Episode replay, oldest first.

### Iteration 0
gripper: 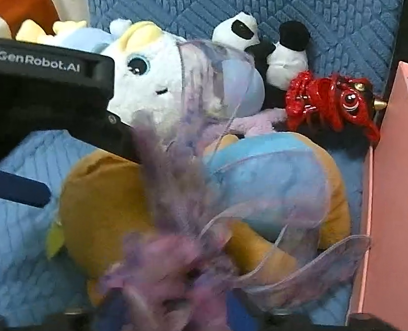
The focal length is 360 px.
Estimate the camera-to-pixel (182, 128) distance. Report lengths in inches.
13.3 inches

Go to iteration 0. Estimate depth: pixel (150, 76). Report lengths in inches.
12.9 inches

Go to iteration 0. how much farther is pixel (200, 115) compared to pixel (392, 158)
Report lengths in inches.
3.8 inches


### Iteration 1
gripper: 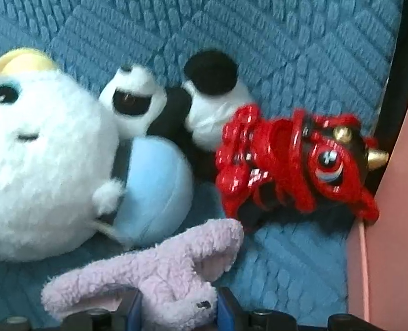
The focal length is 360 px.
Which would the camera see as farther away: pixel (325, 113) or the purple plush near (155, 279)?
pixel (325, 113)

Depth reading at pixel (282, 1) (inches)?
7.5 inches

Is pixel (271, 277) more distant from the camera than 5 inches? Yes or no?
yes

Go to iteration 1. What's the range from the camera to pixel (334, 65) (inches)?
7.8 inches

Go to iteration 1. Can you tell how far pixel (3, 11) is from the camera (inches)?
9.1 inches

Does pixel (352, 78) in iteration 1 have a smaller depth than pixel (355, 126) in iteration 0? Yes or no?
yes

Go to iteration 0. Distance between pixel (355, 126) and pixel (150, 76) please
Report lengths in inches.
7.5 inches

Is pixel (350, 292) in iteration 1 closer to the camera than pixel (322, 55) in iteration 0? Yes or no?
yes

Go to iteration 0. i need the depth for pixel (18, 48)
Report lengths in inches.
5.2 inches

